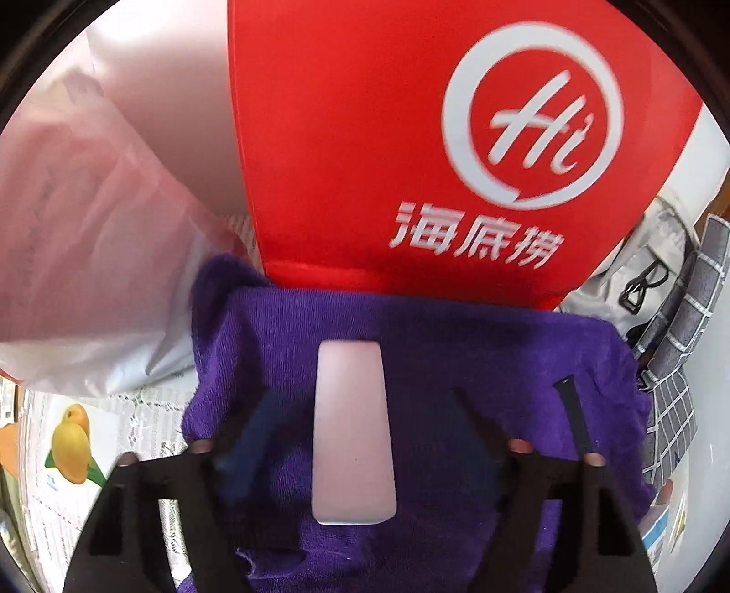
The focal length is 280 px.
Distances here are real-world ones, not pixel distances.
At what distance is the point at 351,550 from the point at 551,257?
0.194 m

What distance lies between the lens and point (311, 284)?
16.0cm

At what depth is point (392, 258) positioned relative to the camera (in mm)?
140

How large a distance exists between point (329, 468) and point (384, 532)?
69mm

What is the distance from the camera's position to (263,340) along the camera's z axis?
6.01 inches

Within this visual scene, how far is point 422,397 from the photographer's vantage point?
0.558 feet

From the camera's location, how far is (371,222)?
0.119m

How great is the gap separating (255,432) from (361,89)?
119 mm

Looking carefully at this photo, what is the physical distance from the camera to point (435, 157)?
0.291 ft

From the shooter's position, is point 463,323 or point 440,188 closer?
point 440,188

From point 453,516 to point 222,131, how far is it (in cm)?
30.5

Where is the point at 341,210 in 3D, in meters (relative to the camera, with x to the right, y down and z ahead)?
(-0.008, -0.045, 0.114)

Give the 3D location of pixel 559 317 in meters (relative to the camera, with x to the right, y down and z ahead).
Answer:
(0.159, 0.000, 0.183)

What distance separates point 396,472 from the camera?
14.2 centimetres

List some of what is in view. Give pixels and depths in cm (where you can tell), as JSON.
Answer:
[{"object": "translucent plastic bag", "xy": [82, 255]}, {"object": "purple towel", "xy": [438, 356], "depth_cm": 18.0}, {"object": "pale rectangular card", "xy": [353, 433], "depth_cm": 10.1}, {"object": "red paper bag", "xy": [365, 150], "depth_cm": 8.8}]

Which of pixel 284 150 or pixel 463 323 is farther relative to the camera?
pixel 463 323

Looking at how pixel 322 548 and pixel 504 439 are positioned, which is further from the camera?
pixel 322 548

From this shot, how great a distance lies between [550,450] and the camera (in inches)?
6.27
